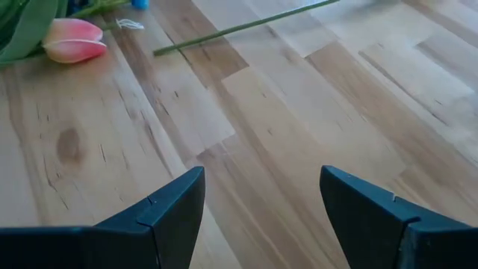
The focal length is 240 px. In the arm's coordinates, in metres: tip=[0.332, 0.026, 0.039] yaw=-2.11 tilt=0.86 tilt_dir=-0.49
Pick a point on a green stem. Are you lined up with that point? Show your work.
Green stem: at (225, 32)
Where the gripper would land if lowered straight down: (265, 203)
Error right in the picture ≈ -0.032 m
Error up in the picture ≈ 0.160 m
Picture right, in the arm's axes = (cos(yaw), sin(yaw)) = (cos(-2.11), sin(-2.11)) = (-0.513, -0.858)
Picture up, in the arm's axes = (-sin(yaw), cos(yaw)) = (0.858, -0.513)
Move = error right · picture right + error up · picture up = -0.032 · (-0.513, -0.858) + 0.160 · (0.858, -0.513) = (0.154, -0.055) m
New position = tip + move = (0.332, 0.026) + (0.154, -0.055) = (0.486, -0.029) m
Length of the move = √(0.154² + (-0.055)²) = 0.164 m
Lined up (within 0.02 m)? 0.164 ≥ 0.02, so no
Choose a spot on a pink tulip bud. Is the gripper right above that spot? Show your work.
Pink tulip bud: at (72, 44)
Where the gripper would land if lowered straight down: (265, 203)
Error right in the picture ≈ -0.154 m
Error up in the picture ≈ 0.126 m
Picture right, in the arm's axes = (cos(yaw), sin(yaw)) = (cos(-2.11), sin(-2.11)) = (-0.513, -0.858)
Picture up, in the arm's axes = (-sin(yaw), cos(yaw)) = (0.858, -0.513)
Move = error right · picture right + error up · picture up = -0.154 · (-0.513, -0.858) + 0.126 · (0.858, -0.513) = (0.187, 0.067) m
New position = tip + move = (0.332, 0.026) + (0.187, 0.067) = (0.519, 0.093) m
Length of the move = √(0.187² + 0.067²) = 0.199 m
Lined up (within 0.02 m)? 0.199 ≥ 0.02, so no
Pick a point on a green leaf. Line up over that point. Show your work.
Green leaf: at (37, 17)
Where the gripper would land if lowered straight down: (265, 203)
Error right in the picture ≈ -0.165 m
Error up in the picture ≈ 0.127 m
Picture right, in the arm's axes = (cos(yaw), sin(yaw)) = (cos(-2.11), sin(-2.11)) = (-0.513, -0.858)
Picture up, in the arm's axes = (-sin(yaw), cos(yaw)) = (0.858, -0.513)
Move = error right · picture right + error up · picture up = -0.165 · (-0.513, -0.858) + 0.127 · (0.858, -0.513) = (0.194, 0.076) m
New position = tip + move = (0.332, 0.026) + (0.194, 0.076) = (0.526, 0.102) m
Length of the move = √(0.194² + 0.076²) = 0.208 m
Lined up before moving (within 0.02 m)? 0.208 ≥ 0.02, so no
